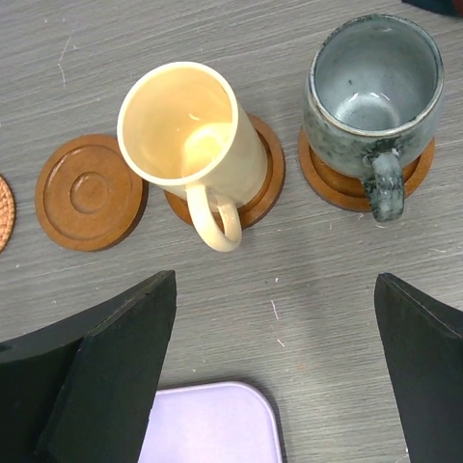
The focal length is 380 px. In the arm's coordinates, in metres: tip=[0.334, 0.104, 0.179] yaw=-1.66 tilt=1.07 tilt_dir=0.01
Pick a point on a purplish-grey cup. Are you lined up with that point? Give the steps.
Purplish-grey cup: at (373, 92)
Going straight down, the gripper lands at: (311, 294)
Error right in the image: about 0.055 m
Error up in the image: about 0.159 m
Image right, in the arm's axes = (cos(yaw), sin(yaw)) = (cos(-1.66), sin(-1.66)) = (-0.089, -0.996)
Image up, in the arm's axes = (-sin(yaw), cos(yaw)) = (0.996, -0.089)
Move = error right * image right + error up * image up = 0.055 * (-0.089, -0.996) + 0.159 * (0.996, -0.089) = (0.153, -0.069) m
Target = tip + move = (0.334, 0.104) + (0.153, -0.069) = (0.487, 0.035) m
Length of the move = sqrt(0.153^2 + (-0.069)^2) = 0.168 m
Lined up (within 0.02 m)? 0.168 >= 0.02, so no
